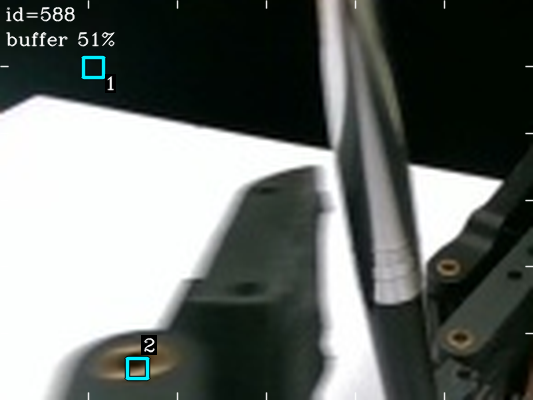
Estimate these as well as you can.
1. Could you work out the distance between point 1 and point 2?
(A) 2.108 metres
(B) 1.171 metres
(B) 1.171 metres
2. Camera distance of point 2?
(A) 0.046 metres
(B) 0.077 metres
(B) 0.077 metres
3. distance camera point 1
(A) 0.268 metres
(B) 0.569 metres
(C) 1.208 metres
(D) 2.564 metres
(C) 1.208 metres
